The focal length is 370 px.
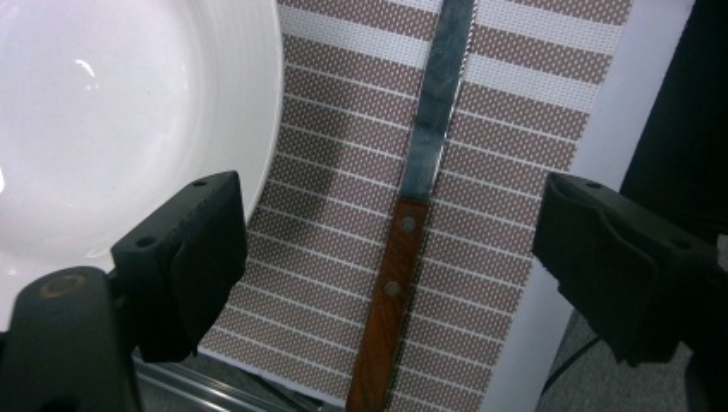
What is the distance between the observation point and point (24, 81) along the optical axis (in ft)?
0.575

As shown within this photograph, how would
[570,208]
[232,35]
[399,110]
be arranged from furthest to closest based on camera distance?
[399,110] > [232,35] > [570,208]

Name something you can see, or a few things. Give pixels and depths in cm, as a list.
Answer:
- steel blade (435, 110): 15.4 cm
- brown wooden handle (390, 287): 16.3 cm

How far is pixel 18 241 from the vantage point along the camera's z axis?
0.559 ft

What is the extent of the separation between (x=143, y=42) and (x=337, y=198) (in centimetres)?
11.1

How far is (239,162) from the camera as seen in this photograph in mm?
143

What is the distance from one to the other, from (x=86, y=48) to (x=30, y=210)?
3.16 inches

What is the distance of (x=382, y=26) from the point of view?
0.512ft

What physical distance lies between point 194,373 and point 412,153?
153 mm

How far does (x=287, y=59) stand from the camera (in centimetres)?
16.3

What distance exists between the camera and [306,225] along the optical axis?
170 millimetres

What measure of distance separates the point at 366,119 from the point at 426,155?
0.099 ft

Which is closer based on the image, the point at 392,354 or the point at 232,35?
the point at 232,35

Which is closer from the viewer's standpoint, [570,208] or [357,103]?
[570,208]

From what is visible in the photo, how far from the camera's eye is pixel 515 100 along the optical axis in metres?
0.152

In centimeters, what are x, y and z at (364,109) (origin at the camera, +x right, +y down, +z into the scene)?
(0.0, -4.2, 16.1)

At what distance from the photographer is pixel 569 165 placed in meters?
0.152

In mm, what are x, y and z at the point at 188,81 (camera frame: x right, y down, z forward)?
(-78, -55, 163)
